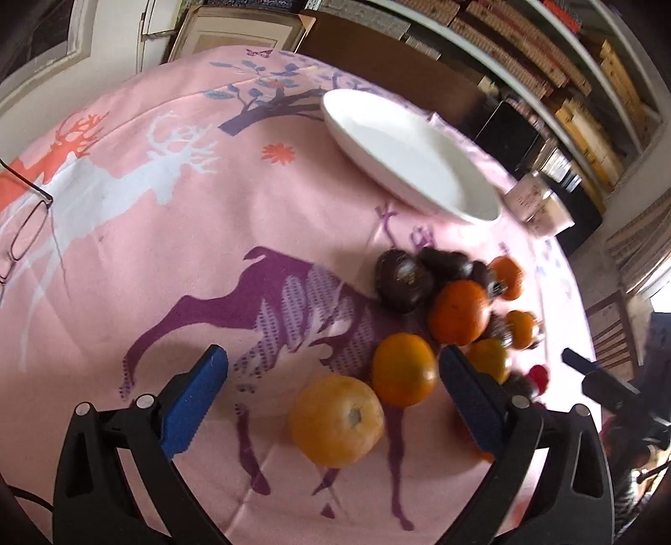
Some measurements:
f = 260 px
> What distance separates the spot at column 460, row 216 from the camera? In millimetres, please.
The spot at column 460, row 216 sits about 201 millimetres away.
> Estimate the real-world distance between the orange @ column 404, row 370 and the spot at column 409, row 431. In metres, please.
Roughly 0.047 metres.
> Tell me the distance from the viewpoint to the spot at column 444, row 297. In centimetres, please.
15.3 centimetres or so.
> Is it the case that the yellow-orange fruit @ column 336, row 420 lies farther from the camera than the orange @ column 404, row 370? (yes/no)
no
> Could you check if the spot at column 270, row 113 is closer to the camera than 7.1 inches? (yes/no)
no
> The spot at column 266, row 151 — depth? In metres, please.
0.202 metres from the camera.
